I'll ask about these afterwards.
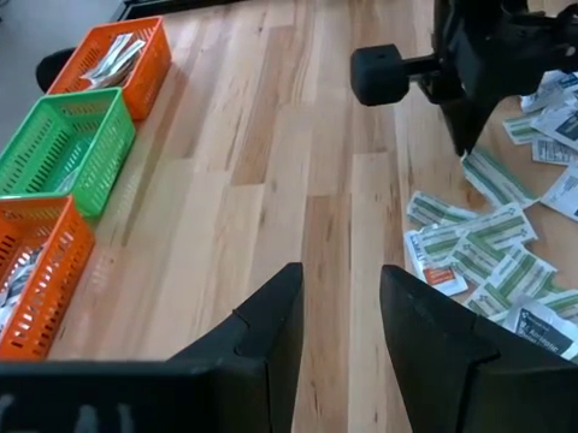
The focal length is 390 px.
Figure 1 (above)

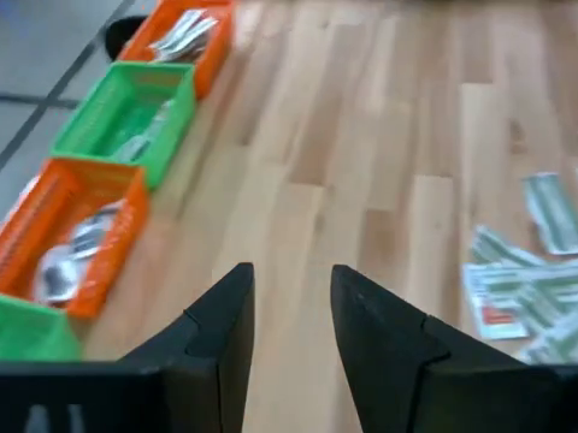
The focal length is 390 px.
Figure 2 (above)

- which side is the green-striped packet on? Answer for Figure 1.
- right
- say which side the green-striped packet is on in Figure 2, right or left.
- right
